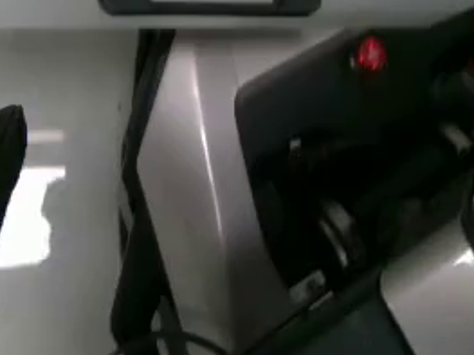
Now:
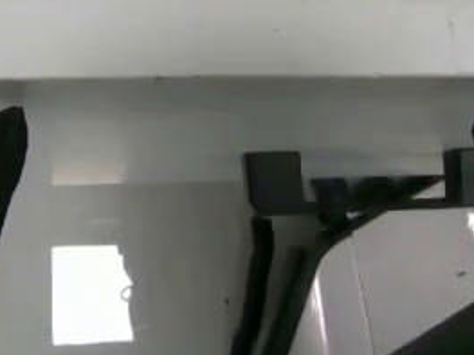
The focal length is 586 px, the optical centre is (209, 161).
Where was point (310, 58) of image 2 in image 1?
out of view
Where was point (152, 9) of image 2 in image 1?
out of view
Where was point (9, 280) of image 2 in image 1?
out of view
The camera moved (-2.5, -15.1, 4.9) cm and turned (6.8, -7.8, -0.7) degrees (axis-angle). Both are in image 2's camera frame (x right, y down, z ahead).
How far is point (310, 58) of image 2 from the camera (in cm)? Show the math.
In image 1: out of view, so can't triangulate
Estimated depth ≈ 12.8 cm
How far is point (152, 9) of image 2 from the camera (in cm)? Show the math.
In image 1: out of view, so can't triangulate
Estimated depth ≈ 12.7 cm
